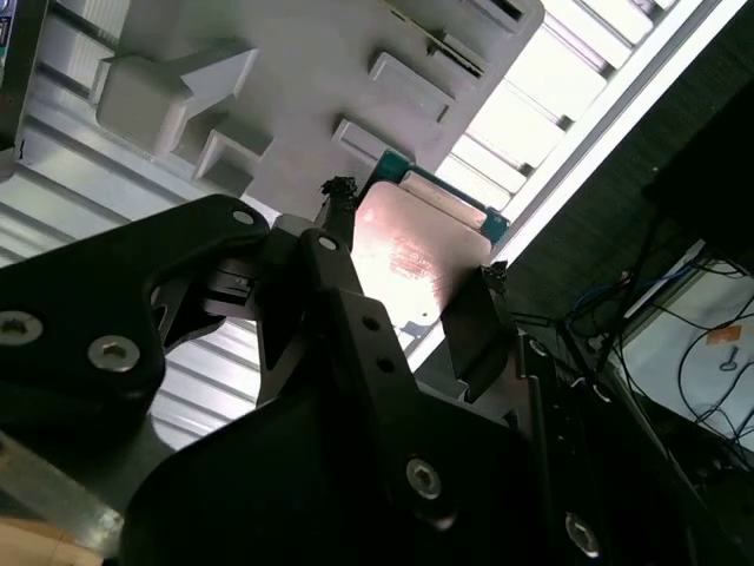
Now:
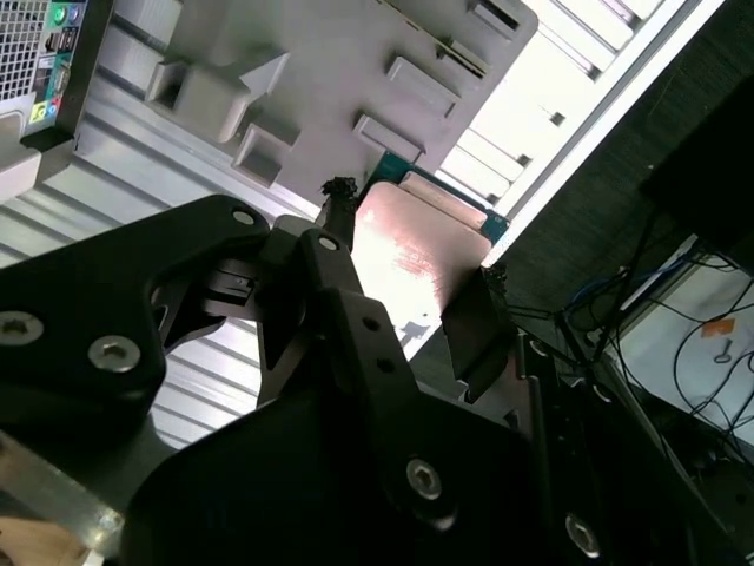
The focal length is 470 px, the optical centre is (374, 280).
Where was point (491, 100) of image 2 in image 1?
[490, 102]
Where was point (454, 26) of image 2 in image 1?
[447, 17]
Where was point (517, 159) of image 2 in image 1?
[519, 169]
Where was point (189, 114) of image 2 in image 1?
[111, 122]
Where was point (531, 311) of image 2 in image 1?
[532, 318]
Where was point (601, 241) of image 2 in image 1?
[603, 245]
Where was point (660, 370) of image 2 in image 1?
[664, 378]
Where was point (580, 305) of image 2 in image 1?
[582, 312]
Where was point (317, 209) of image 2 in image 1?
hidden
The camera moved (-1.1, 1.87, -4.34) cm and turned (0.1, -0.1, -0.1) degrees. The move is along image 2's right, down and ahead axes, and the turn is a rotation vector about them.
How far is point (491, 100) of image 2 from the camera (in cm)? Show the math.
Match in image 1: (490, 102)
Lens distortion: small
With the camera's turn undone = (490, 102) rotated by (-0.1, 0.1, 0.1) degrees = (491, 103)
Disparity in y = 103 - 100 = 3 px, too small to triangulate
Depth ≈ 35.8 cm
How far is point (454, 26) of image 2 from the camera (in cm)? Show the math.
Match in image 1: (447, 17)
Lens distortion: small
With the camera's turn undone = (447, 17) rotated by (-0.1, 0.1, 0.1) degrees = (448, 18)
Disparity in y = 18 - 26 = -8 px, too small to triangulate
Depth ≈ 32.6 cm
